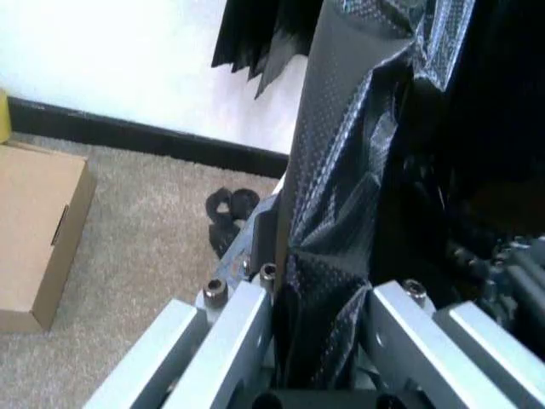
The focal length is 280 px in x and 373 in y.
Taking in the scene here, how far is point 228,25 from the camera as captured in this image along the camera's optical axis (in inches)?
12.21

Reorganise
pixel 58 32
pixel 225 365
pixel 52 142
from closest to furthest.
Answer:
pixel 225 365 < pixel 58 32 < pixel 52 142

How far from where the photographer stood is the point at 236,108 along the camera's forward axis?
1.631 ft

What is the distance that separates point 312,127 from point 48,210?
0.424 metres

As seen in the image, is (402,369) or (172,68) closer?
(402,369)

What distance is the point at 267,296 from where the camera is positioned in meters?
0.085

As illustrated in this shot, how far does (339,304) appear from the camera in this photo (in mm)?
82

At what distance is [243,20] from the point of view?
1.004 feet

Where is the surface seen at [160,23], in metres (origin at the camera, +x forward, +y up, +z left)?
(0.392, 0.197, 0.157)

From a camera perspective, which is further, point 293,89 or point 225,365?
point 293,89

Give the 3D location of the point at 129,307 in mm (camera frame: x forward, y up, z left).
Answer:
(402, -110, 206)

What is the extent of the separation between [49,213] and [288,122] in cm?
38.8

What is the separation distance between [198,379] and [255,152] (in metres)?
0.507

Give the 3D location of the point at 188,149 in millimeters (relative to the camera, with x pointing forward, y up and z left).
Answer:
(534, 83, 158)

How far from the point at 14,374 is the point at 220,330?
41.1cm

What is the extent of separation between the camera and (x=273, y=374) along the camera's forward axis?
8.8cm

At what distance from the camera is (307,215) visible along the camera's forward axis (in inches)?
3.19

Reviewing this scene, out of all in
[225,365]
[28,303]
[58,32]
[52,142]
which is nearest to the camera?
[225,365]

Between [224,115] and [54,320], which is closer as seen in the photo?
[54,320]

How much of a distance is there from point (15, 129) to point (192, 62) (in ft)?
1.061

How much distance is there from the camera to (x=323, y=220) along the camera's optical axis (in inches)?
3.22

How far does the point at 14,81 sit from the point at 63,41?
110 millimetres

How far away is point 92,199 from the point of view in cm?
45.8
